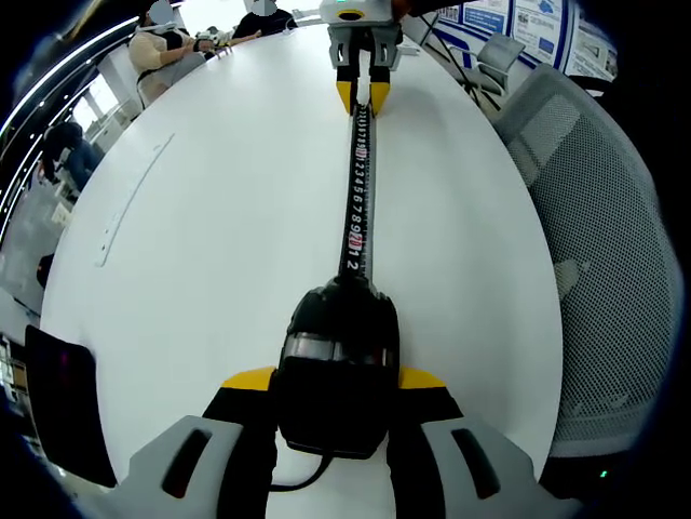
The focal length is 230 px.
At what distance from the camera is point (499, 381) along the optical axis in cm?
13.1

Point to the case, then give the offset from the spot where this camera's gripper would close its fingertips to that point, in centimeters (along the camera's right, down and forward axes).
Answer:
(338, 361), offset (-0.4, -2.2, -3.6)

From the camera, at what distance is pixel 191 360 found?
0.512ft

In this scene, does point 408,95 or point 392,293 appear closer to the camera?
point 392,293

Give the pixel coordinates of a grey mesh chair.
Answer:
(604, 205)

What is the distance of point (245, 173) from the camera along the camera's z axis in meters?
0.235

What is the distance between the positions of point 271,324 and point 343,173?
0.156m

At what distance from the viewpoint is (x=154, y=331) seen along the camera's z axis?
16.8cm

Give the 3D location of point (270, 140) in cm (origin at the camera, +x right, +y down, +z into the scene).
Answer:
(-9.0, -15.9, 25.7)

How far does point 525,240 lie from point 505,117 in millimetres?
205

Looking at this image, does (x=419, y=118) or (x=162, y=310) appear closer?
(x=162, y=310)

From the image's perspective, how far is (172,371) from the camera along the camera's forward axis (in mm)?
152

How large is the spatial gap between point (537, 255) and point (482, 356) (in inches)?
4.66

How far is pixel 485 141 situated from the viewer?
22.8 centimetres

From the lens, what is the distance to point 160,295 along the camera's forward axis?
183 millimetres

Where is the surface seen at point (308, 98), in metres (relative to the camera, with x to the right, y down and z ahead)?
(-0.052, -0.263, 0.297)

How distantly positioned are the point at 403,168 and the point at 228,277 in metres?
0.198

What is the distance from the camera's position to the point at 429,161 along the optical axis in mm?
216

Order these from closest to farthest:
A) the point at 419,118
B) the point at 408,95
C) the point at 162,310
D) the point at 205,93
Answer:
the point at 162,310 < the point at 419,118 < the point at 408,95 < the point at 205,93
